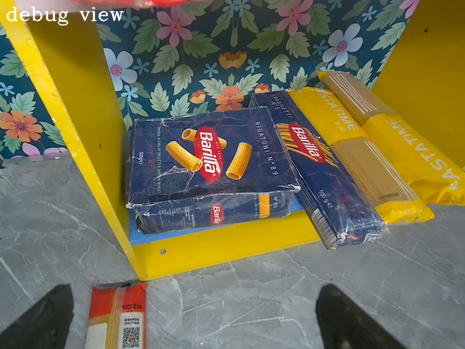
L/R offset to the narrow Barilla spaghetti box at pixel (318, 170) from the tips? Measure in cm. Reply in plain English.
Lining my fingers up with the narrow Barilla spaghetti box at pixel (318, 170) takes a sideways move of 16 centimetres to the right.

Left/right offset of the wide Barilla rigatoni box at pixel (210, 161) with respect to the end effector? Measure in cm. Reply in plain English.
Taken left-right from the claw, the wide Barilla rigatoni box at pixel (210, 161) is located 2 centimetres to the right.

